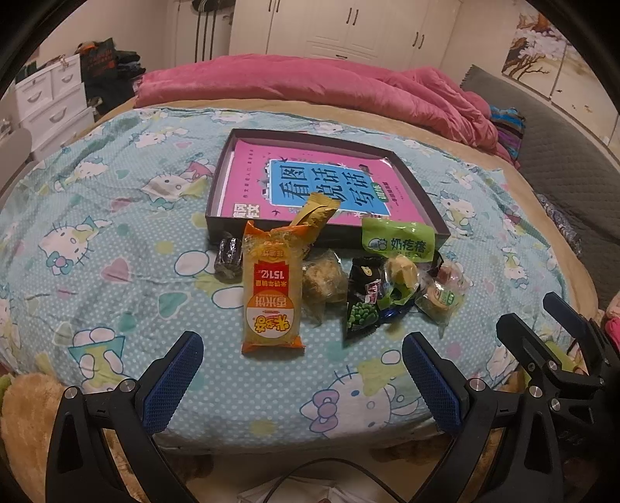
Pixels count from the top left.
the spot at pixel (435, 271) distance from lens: 8.9 inches
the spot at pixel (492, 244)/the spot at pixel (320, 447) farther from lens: the spot at pixel (492, 244)
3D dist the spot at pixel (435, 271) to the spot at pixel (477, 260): 5.9 inches
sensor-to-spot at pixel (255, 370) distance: 7.0 inches
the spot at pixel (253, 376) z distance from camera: 6.9 inches
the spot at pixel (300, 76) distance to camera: 22.1 inches
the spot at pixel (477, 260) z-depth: 11.8 inches
